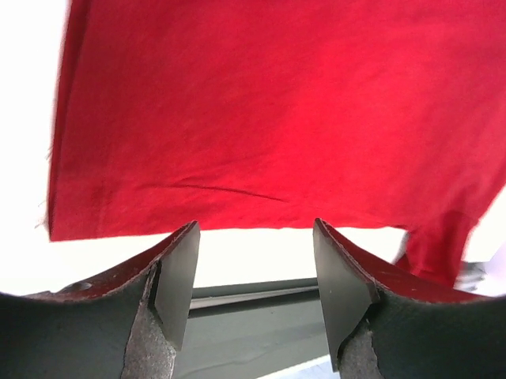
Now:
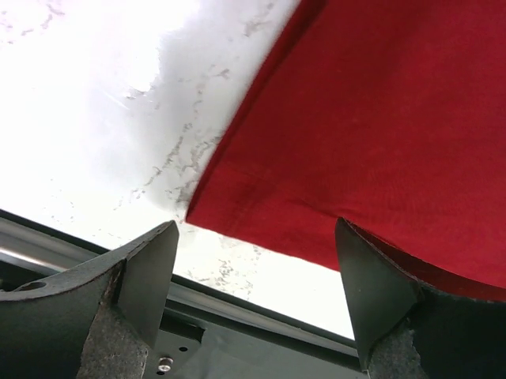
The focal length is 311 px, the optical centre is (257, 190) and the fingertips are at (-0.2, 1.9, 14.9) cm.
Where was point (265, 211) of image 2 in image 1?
[122, 204]
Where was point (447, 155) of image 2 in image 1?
[242, 110]
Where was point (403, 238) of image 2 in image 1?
[243, 182]
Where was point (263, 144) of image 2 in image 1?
[93, 147]
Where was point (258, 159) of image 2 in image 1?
[94, 161]
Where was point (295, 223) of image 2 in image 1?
[153, 204]
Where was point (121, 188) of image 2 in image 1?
out of view
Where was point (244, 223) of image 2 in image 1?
[108, 221]
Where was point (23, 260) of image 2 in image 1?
out of view
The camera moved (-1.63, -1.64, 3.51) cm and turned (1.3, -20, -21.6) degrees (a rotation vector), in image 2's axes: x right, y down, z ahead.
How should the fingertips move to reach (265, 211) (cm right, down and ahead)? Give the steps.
In image 1: (122, 204)
Lens distortion: small
With the camera's turn undone = (122, 204) rotated by (-1.3, 20, 21.6) degrees = (239, 182)
Shift in y = 182 - 211 = -29 px
Pixels from centre = 182 - 190 = -8 px
Depth = (focal length * move down - pixels from centre * move ahead) / shift = (311 * (-1.64) - (-8) * 3.51) / (-29) = (-510.04 - (-28.08)) / (-29) = -481.96 / (-29) = 16.6 cm
Right of the camera = (x - centre x) * depth / focal length = (265 - 257) * 16.6 / 311 = 0.4 cm
Down from the camera = (y - centre y) * depth / focal length = (211 - 190) * 16.6 / 311 = 1.1 cm
From the fingertips = (right, down, depth) - fingertips = (0.4, 1.1, 16.6) - (-0.2, 1.9, 14.9) = (0.6, -0.8, 1.7) cm
Between the fingers? no
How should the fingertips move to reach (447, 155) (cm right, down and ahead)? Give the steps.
In image 1: (242, 110)
Lens distortion: small
With the camera's turn undone = (242, 110) rotated by (-1.3, 20, 21.6) degrees = (382, 134)
Shift in x = 382 - 447 = -65 px
Pixels from centre = 382 - 257 = 125 px
Depth = (focal length * move right - pixels from centre * move ahead) / shift = (311 * (-1.63) - 125 * 3.51) / (-65) = (-506.93 - 438.75) / (-65) = -945.68 / (-65) = 14.5 cm
Right of the camera ≈ 9.0 cm
Down from the camera ≈ -1.7 cm
From the fingertips = (right, down, depth) - fingertips = (9.0, -1.7, 14.5) - (-0.2, 1.9, 14.9) = (9.2, -3.6, -0.4) cm
Between the fingers? no
